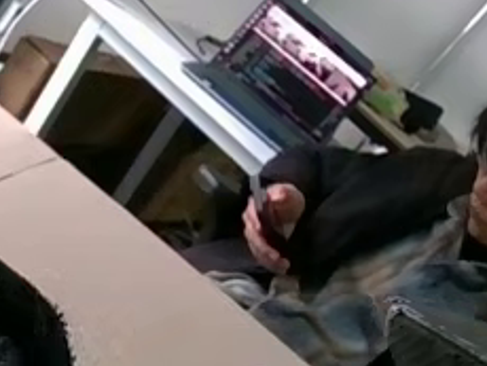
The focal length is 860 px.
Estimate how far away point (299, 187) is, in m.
1.194
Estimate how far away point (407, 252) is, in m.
1.147
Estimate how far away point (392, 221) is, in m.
1.166
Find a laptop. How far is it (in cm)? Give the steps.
Pixel: (289, 72)
Opposite edges: (238, 31), (340, 119)
Size in the image = sqrt((340 - 238)^2 + (119 - 31)^2) = 135 px
Physical size ≈ 28.9 cm
Depth = focal length * physical size / size in the image = 860 * 28.9 / 135 = 184.1 cm
